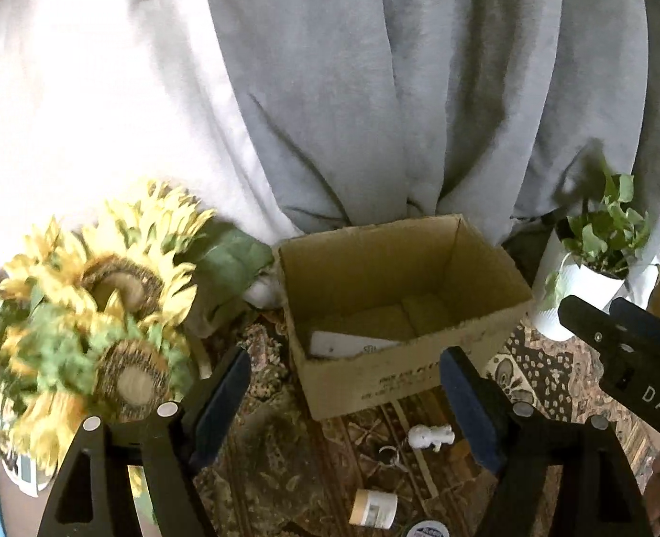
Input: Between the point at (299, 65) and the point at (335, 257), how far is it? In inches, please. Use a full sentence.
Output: Measured point to point, the point at (335, 257) and the point at (299, 65) are 8.0in apart.
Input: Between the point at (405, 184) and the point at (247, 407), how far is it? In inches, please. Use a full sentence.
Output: Measured point to point, the point at (247, 407) and the point at (405, 184) are 12.2in apart.
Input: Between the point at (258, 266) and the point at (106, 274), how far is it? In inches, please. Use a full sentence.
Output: Measured point to point, the point at (106, 274) and the point at (258, 266) are 6.1in apart.
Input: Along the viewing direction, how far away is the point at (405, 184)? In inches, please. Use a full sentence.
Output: Seen from the camera, the point at (405, 184) lies at a depth of 11.7in.
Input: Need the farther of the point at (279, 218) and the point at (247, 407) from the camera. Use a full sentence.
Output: Between the point at (247, 407) and the point at (279, 218), the one that lies farther from the camera is the point at (279, 218).
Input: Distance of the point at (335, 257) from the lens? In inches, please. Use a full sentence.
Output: From the viewpoint of this photo, the point at (335, 257) is 12.8in away.
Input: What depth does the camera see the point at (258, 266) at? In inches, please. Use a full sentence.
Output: The range from the camera to the point at (258, 266) is 11.4in.
